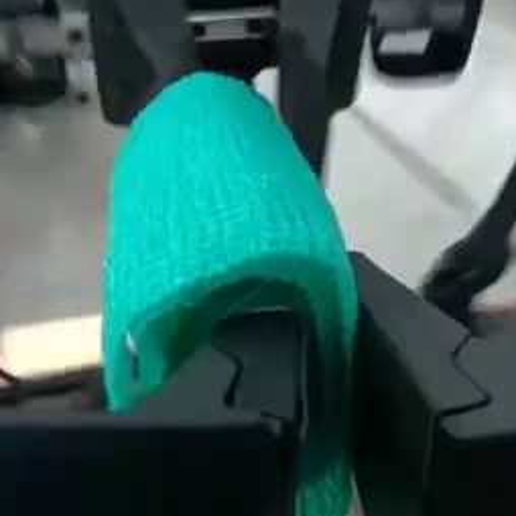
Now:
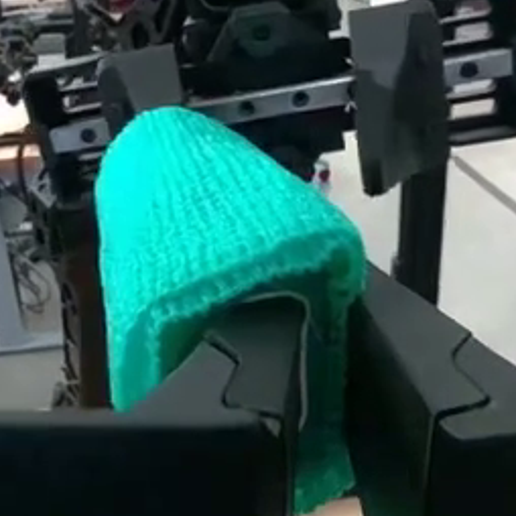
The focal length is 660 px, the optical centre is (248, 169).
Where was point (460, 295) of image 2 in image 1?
hidden
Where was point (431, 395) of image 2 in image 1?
on the gripper
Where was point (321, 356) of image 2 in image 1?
on the gripper
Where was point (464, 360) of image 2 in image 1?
on the gripper
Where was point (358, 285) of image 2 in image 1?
on the gripper
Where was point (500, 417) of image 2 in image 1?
on the gripper
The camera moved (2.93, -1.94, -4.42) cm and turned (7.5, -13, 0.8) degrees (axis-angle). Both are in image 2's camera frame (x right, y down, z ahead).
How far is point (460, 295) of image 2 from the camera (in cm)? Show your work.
In image 1: hidden, so can't triangulate
Depth ~ 249.1 cm
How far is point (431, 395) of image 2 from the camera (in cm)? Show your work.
In image 1: it moves with the camera, so can't triangulate
Depth ~ 6.1 cm
